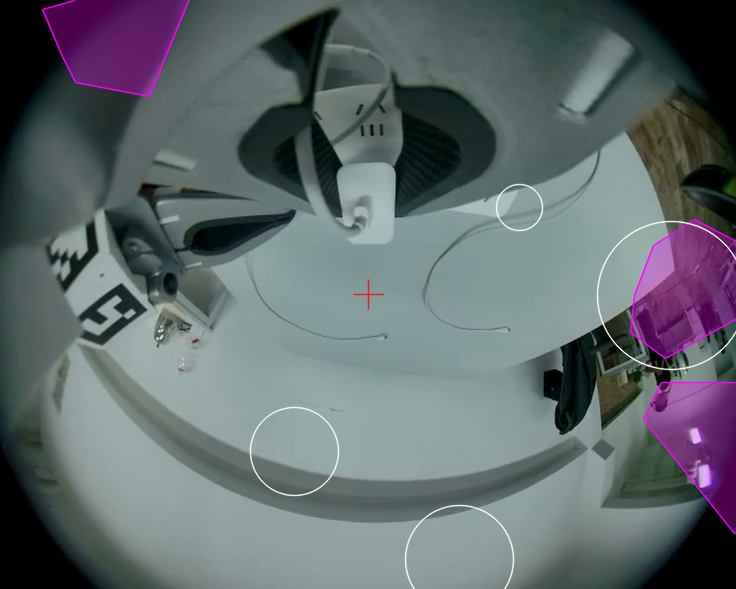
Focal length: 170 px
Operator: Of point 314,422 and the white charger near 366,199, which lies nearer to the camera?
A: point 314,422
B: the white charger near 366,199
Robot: B
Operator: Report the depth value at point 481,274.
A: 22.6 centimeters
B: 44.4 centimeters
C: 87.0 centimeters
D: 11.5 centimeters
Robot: A
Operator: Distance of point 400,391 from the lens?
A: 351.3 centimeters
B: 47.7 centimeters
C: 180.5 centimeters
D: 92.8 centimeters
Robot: D
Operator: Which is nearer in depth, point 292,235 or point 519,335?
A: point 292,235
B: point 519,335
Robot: A
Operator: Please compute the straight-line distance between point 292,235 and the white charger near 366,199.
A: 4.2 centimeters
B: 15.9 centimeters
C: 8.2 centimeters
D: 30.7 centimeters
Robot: B
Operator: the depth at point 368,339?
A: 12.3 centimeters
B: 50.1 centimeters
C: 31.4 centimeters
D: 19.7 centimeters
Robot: B
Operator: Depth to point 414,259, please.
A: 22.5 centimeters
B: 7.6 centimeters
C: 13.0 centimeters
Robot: A
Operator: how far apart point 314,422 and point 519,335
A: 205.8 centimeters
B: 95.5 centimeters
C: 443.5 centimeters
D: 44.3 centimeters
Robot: B
